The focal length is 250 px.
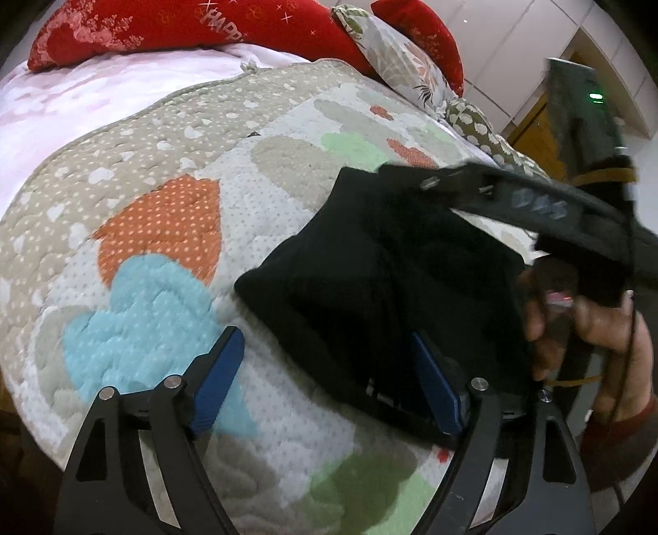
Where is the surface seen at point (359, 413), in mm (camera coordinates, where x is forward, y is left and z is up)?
(108, -16, -70)

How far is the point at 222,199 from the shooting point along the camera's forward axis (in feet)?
0.473

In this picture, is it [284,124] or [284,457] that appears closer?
[284,457]

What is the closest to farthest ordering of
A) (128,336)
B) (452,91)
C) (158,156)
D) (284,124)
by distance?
(128,336) → (158,156) → (284,124) → (452,91)

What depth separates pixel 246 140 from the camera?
7.52 inches

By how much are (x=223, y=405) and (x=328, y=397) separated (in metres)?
0.048

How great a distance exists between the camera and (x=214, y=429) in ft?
0.263

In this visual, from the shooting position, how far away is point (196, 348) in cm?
9.5

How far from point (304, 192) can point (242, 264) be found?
81 mm

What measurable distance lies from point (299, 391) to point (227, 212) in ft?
0.349

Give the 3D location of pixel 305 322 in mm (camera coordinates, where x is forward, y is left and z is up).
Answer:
(107, 9, -23)

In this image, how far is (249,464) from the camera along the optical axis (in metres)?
0.077

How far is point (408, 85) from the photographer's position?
0.494 meters

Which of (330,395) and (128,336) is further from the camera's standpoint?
(330,395)

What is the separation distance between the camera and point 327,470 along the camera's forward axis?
8.7 cm

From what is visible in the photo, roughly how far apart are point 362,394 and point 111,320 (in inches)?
4.66

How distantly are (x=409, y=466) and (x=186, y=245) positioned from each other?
0.537 ft

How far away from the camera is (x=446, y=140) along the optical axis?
41.1 centimetres

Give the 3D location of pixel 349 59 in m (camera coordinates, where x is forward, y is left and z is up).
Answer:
(0.476, -0.060, 0.531)

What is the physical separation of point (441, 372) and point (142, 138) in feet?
0.752

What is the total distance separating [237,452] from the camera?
78 mm

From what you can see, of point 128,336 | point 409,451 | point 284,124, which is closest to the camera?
point 128,336
